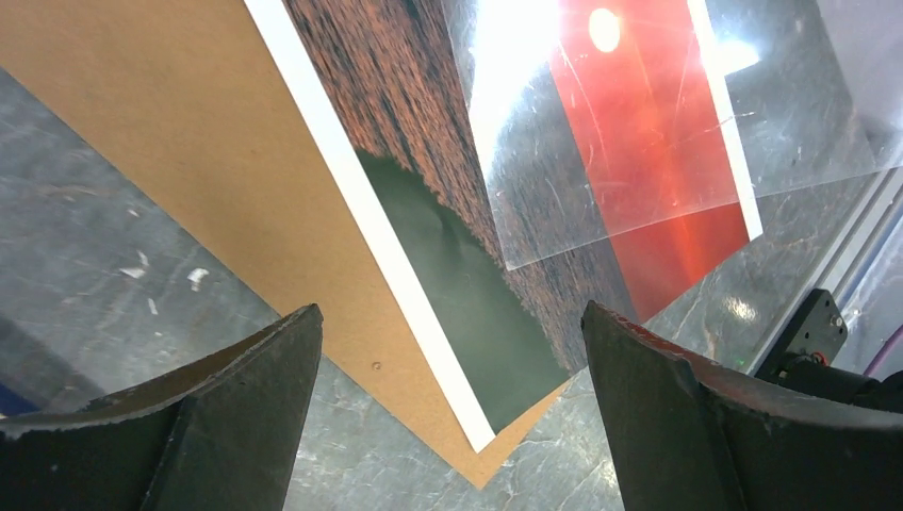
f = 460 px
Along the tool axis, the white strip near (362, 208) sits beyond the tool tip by 0.094 m.
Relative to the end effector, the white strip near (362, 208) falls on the left.
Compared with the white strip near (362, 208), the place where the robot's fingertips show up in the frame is lower.
